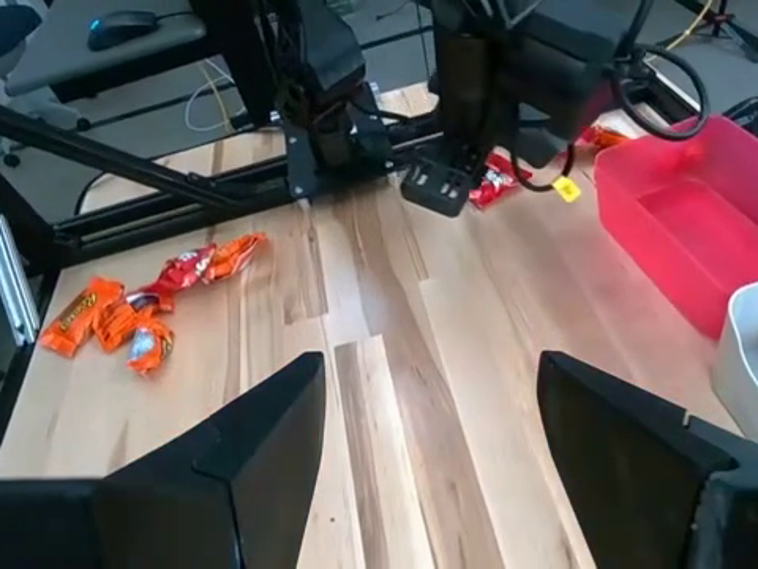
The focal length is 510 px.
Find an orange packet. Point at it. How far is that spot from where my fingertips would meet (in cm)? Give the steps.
Where the fingertips would meet: at (440, 370), depth ≈ 10.9 cm
Orange packet: at (67, 332), depth ≈ 52.1 cm
Ahead = object depth - fingertip depth = 52.1 - 10.9 = 41.2 cm
Right of the fingertips ≈ -34.3 cm
Down from the fingertips ≈ 3.2 cm
Straight-line distance = √(ahead² + right² + down²) = √(41.2² + (-34.3)² + 3.2²) = 53.7 cm
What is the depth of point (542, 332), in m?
0.425
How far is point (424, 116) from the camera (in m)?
0.644
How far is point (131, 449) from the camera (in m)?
0.428
